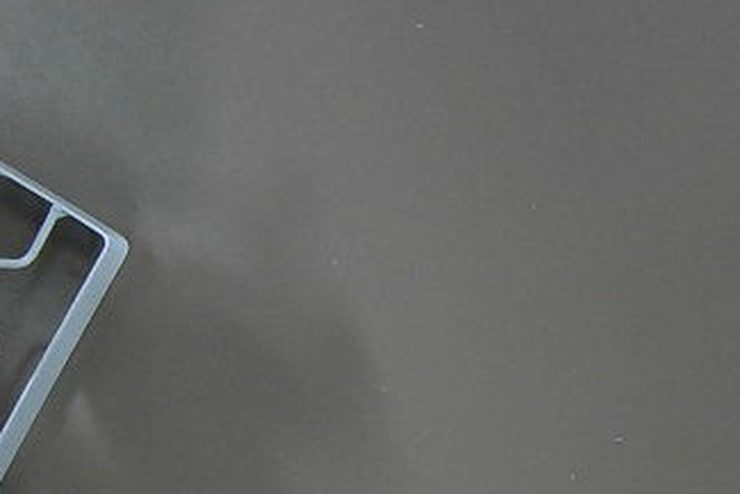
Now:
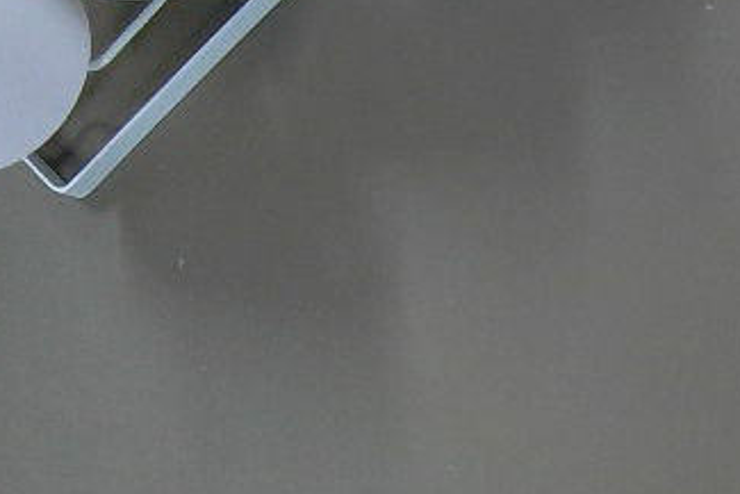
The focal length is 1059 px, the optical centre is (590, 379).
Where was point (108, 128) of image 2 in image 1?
out of view
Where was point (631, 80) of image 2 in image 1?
[332, 479]
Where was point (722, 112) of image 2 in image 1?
[425, 485]
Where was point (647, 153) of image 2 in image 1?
out of view
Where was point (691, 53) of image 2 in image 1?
[379, 437]
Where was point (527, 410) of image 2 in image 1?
out of view
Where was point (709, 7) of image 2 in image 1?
[383, 389]
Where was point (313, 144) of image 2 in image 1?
out of view
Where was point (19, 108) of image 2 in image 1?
out of view
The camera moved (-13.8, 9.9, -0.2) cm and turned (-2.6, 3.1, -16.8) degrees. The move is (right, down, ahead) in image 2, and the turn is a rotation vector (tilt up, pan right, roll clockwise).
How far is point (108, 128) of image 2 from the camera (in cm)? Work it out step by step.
In image 1: out of view, so can't triangulate
Depth ~ 40.6 cm
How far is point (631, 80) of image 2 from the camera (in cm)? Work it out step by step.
In image 1: (332, 479)
Lens distortion: small
Corrected for the turn = (332, 479) rotated by (2.6, -3.1, 16.8) degrees = (260, 344)
Disparity in x = 260 - 631 = -371 px
Pixels from centre = 260 - 590 = -330 px
Depth = (focal length * move right - pixels from centre * move ahead) / disparity = (1059 * (-13.8) - (-330) * (-0.2)) / (-371) = (-14614.2 - 66) / (-371) = -14680.2 / (-371) = 39.6 cm
